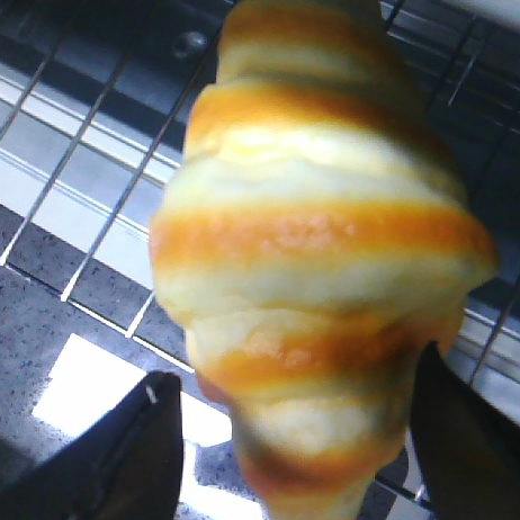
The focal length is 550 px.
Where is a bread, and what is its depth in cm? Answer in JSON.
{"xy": [317, 247], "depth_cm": 10.5}
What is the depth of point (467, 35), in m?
0.24
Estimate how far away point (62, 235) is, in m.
0.21
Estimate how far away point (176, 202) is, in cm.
12.3
